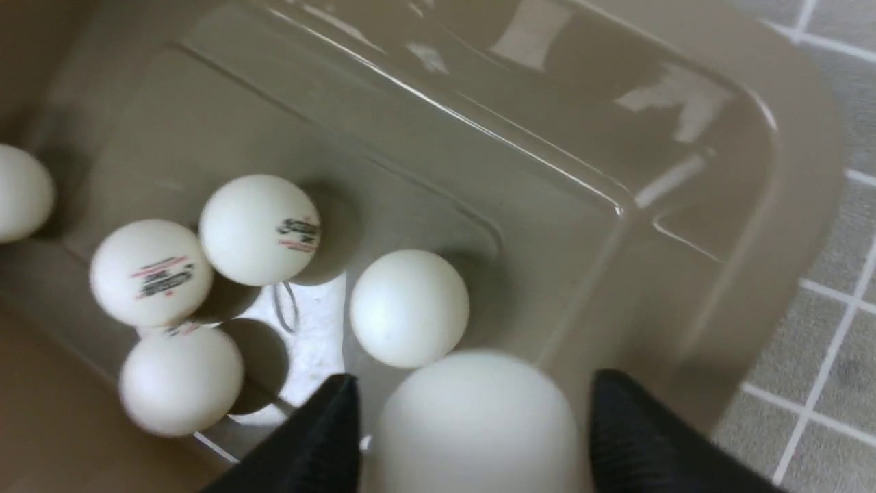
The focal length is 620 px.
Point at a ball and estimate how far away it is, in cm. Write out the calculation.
Pixel: (260, 218)
Edge pixels: (203, 246), (317, 213)
Size in pixels = √((317 - 203)² + (246 - 213)²) = 119 px
True size ≈ 4.0 cm
Distance from the camera = focal length · true size / size in pixels = 620 · 4.0 / 119 = 20.8 cm
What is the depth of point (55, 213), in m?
0.269
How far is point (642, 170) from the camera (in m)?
0.216
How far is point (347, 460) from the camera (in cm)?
10.7
